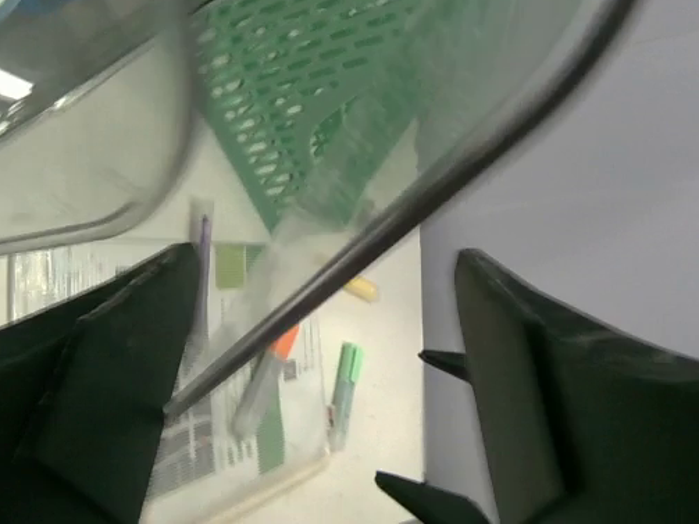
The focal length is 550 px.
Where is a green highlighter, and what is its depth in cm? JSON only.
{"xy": [352, 356], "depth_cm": 65.6}
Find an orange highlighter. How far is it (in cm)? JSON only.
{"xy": [260, 391], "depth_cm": 50.9}
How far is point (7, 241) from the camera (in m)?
0.342
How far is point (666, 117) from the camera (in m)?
0.819
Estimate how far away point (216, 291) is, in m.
0.485
